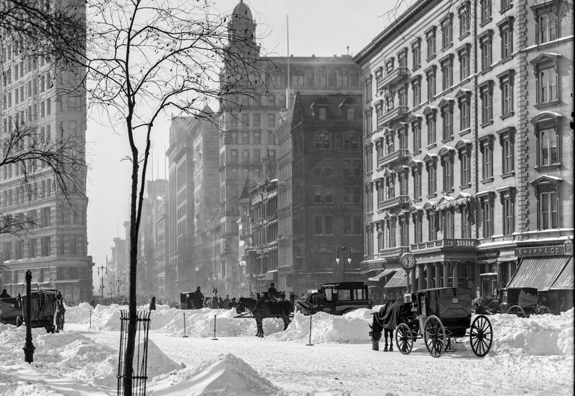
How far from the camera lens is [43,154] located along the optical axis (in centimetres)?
2328

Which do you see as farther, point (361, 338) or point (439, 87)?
point (439, 87)

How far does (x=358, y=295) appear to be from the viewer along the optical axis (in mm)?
49062

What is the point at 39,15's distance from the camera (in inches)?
575

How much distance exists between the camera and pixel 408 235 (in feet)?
256

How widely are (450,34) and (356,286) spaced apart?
2727 centimetres

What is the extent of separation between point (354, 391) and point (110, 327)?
41.6 m

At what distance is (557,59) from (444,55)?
1441cm

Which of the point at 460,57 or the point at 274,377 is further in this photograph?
the point at 460,57

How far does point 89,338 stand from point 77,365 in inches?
269

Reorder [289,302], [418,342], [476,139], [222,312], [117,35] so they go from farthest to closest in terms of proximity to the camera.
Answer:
[476,139], [222,312], [289,302], [418,342], [117,35]

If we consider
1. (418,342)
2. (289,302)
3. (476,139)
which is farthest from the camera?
(476,139)

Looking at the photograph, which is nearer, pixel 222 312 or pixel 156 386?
pixel 156 386

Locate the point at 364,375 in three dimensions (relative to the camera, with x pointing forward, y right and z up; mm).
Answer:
(22484, 1763, -4053)

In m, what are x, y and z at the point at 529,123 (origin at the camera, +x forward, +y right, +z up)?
(58.50, 14.41, 4.42)

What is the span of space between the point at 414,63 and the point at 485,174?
1662cm

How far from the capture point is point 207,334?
4550 centimetres

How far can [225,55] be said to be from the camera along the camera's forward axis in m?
17.0

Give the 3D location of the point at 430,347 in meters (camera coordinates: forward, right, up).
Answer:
(29.09, 4.25, -4.41)

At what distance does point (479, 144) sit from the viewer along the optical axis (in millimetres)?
64688

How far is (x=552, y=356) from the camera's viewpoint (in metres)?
23.7

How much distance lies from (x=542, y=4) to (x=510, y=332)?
3128 cm

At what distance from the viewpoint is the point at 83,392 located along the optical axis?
17.4m
